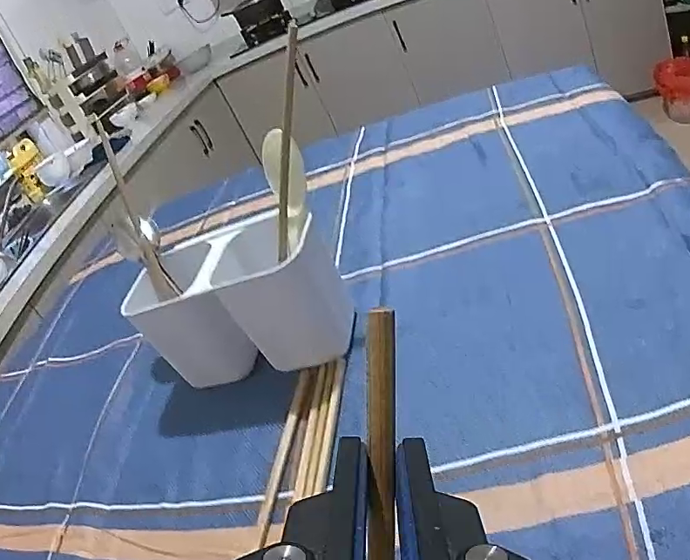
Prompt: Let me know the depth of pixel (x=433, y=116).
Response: 658 millimetres

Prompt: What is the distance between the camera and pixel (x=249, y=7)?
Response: 2228 millimetres

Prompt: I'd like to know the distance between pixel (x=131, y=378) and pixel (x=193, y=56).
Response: 2399 millimetres

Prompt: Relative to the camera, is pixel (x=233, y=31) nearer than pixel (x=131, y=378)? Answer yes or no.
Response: no

